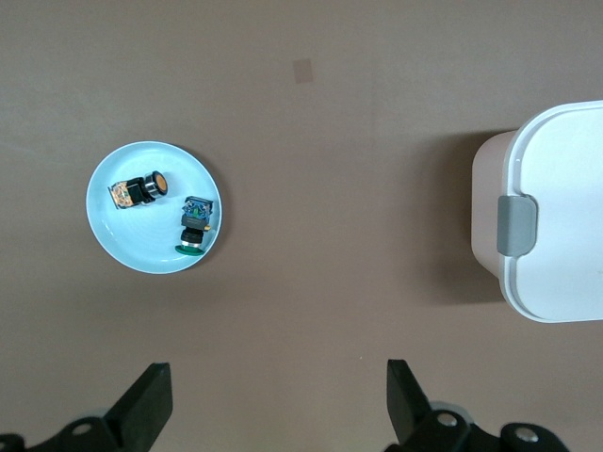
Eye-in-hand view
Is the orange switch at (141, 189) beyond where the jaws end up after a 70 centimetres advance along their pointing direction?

no

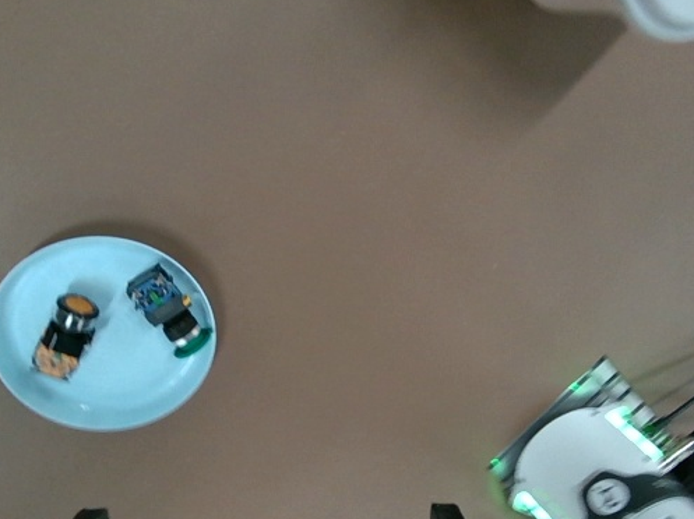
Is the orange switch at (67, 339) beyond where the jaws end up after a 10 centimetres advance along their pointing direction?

yes

